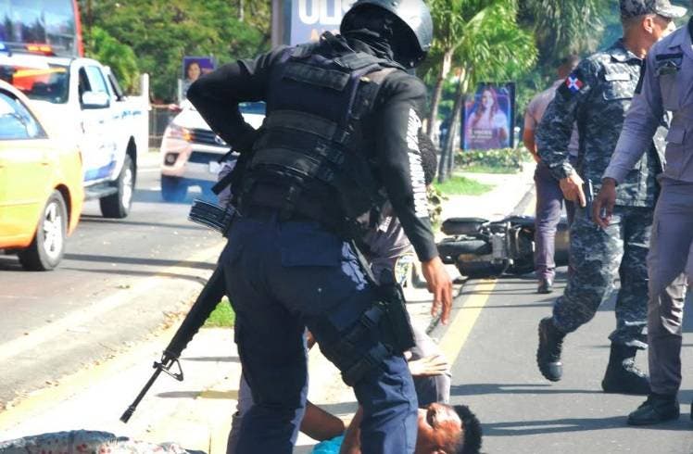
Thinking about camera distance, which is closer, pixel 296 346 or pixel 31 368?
pixel 296 346

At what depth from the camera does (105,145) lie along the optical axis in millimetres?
16719

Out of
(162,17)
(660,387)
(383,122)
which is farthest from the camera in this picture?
(162,17)

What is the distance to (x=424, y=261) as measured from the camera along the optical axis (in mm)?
4207

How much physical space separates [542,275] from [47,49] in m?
10.7

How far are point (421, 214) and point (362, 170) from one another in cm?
22

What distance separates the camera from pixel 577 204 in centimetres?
711

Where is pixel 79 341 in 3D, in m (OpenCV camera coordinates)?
(-1.55, 0.66, 8.45)

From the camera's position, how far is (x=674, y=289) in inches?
254

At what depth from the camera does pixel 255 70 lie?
444 cm

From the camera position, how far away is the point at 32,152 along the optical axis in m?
11.6

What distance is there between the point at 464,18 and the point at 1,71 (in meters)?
11.8

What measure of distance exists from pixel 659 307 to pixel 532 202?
58.8ft

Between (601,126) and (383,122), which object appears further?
(601,126)

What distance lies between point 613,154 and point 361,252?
2.53 m

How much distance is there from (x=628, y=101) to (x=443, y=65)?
1892cm

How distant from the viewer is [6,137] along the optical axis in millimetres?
11406

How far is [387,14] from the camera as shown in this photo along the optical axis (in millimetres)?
4320

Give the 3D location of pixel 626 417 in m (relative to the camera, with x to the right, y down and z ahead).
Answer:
(1.30, 0.89, 6.77)

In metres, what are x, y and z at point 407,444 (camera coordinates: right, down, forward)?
(0.18, 0.64, 4.26)

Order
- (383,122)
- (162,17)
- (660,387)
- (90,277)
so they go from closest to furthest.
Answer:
(383,122)
(660,387)
(90,277)
(162,17)

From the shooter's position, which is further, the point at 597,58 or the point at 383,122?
the point at 597,58

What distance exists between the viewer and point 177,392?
709 centimetres
